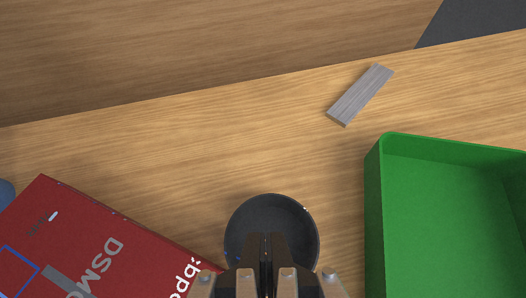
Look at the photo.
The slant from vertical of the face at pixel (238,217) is 6°.
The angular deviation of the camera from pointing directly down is 30°.
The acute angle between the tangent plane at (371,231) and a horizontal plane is 90°.
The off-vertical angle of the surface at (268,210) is 89°.
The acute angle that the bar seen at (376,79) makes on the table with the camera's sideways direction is 47°.
